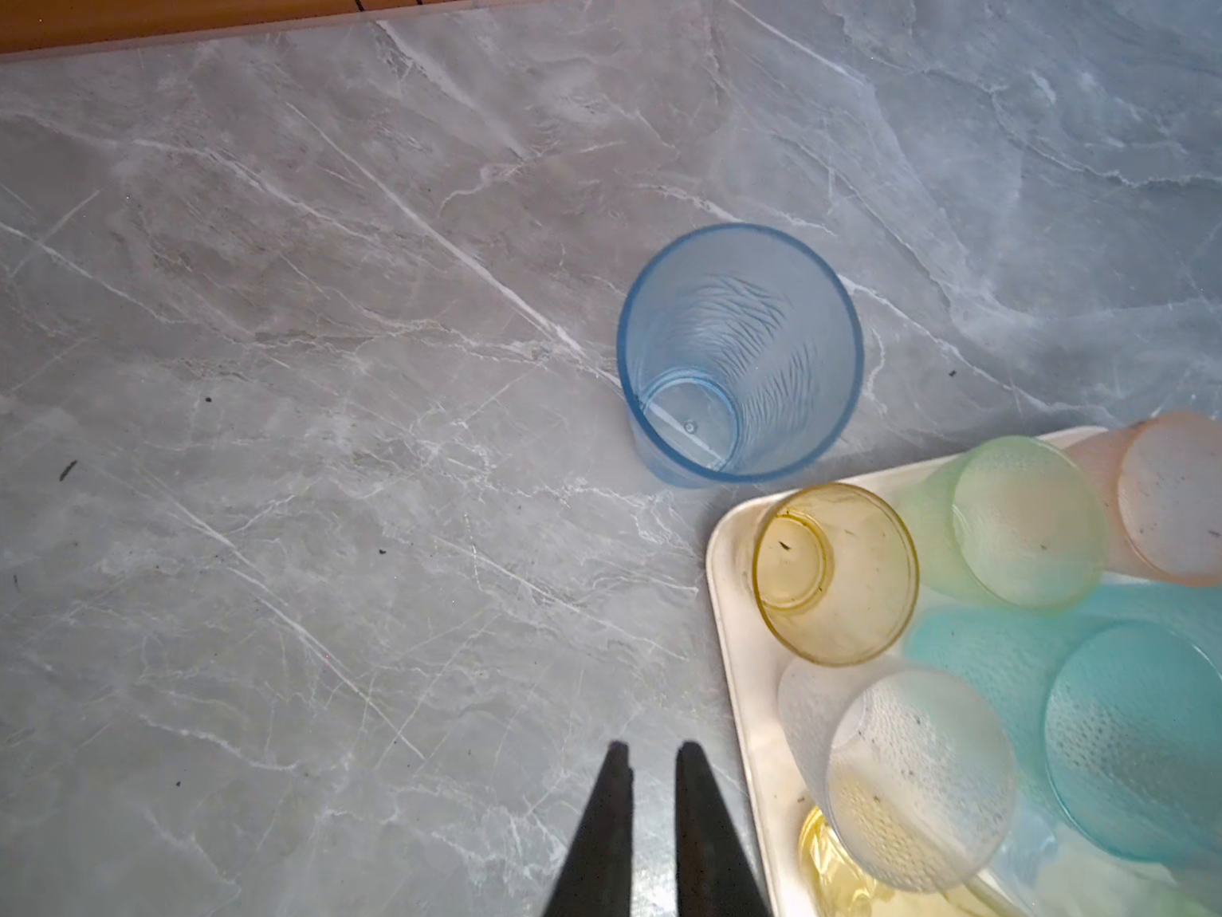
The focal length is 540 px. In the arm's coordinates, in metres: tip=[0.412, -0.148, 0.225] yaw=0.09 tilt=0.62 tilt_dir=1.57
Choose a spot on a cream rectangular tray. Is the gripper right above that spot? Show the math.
Cream rectangular tray: at (757, 655)
Spot straight below the gripper: (626, 625)
Error right in the picture ~ 0.073 m
Error up in the picture ~ -0.016 m
Picture right, in the arm's axes = (cos(yaw), sin(yaw)) = (cos(0.09), sin(0.09)) = (0.996, 0.090)
Picture up, in the arm's axes = (-sin(yaw), cos(yaw)) = (-0.090, 0.996)
Move = error right * picture right + error up * picture up = 0.073 * (0.996, 0.090) + (-0.016) * (-0.090, 0.996) = (0.074, -0.009) m
New position = tip + move = (0.412, -0.148) + (0.074, -0.009) = (0.486, -0.157) m
Length of the move = sqrt(0.074**2 + (-0.009)**2) = 0.075 m
Lined up (within 0.02 m)? 0.075 >= 0.02, so no
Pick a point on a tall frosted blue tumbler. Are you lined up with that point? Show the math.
Tall frosted blue tumbler: at (763, 301)
Spot straight below the gripper: (626, 625)
Error right in the picture ~ 0.052 m
Error up in the picture ~ 0.133 m
Picture right, in the arm's axes = (cos(yaw), sin(yaw)) = (cos(0.09), sin(0.09)) = (0.996, 0.090)
Picture up, in the arm's axes = (-sin(yaw), cos(yaw)) = (-0.090, 0.996)
Move = error right * picture right + error up * picture up = 0.052 * (0.996, 0.090) + 0.133 * (-0.090, 0.996) = (0.040, 0.137) m
New position = tip + move = (0.412, -0.148) + (0.040, 0.137) = (0.452, -0.011) m
Length of the move = sqrt(0.040**2 + 0.137**2) = 0.143 m
Lined up (within 0.02 m)? 0.143 >= 0.02, so no
